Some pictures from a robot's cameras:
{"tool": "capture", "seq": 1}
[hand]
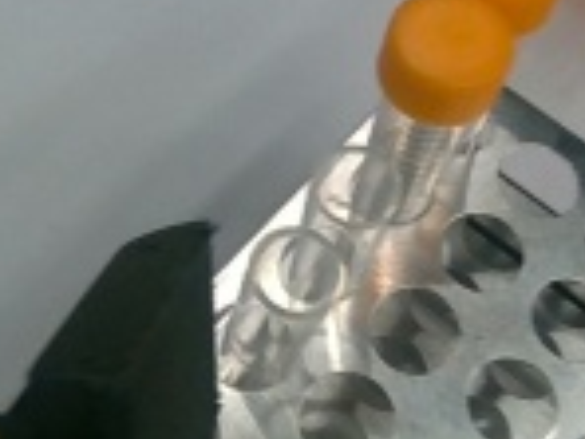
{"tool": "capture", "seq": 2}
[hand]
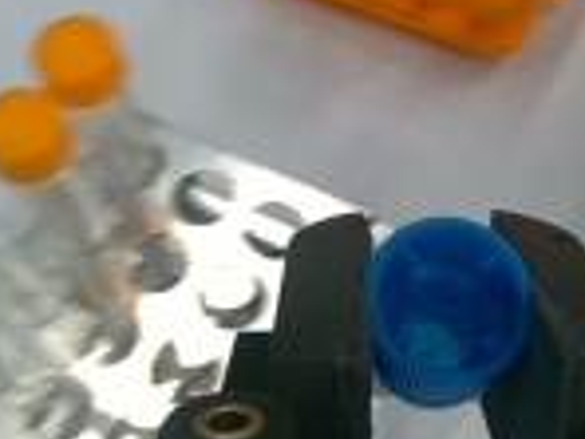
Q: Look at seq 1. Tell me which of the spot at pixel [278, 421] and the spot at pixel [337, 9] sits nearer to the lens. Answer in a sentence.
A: It looks like the spot at pixel [278, 421] is nearer.
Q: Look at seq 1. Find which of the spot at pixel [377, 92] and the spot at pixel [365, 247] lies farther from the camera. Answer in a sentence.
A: The spot at pixel [377, 92] sits farther back.
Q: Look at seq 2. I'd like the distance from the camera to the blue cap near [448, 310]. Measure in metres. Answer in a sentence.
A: I'd say 0.094 metres.
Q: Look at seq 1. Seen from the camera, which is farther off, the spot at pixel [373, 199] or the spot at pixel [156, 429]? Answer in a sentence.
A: It's the spot at pixel [373, 199].
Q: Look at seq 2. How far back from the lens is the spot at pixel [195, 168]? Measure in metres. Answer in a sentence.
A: It's about 0.253 metres away.
